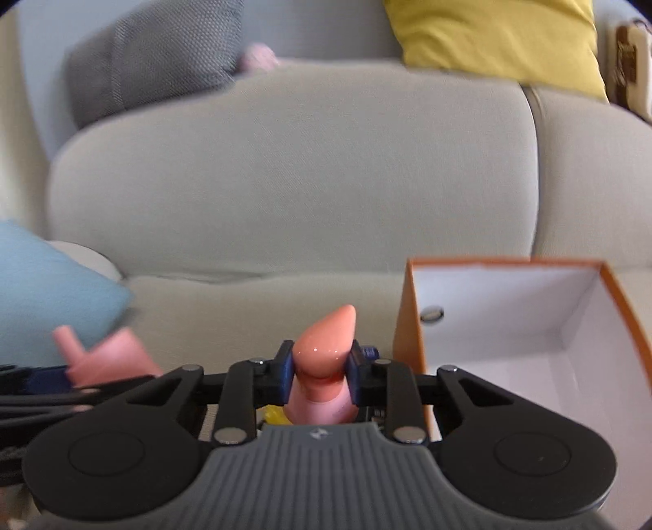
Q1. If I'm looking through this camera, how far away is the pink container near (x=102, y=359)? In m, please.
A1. 0.112

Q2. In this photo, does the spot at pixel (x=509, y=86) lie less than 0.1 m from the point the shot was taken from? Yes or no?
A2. No

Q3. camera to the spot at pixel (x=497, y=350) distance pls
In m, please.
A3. 0.272

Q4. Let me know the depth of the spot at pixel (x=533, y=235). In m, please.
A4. 0.386

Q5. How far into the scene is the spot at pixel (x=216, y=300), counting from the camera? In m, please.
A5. 0.384

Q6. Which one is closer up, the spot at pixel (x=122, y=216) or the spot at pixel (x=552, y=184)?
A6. spot at pixel (x=552, y=184)

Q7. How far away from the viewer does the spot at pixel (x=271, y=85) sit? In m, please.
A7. 0.362

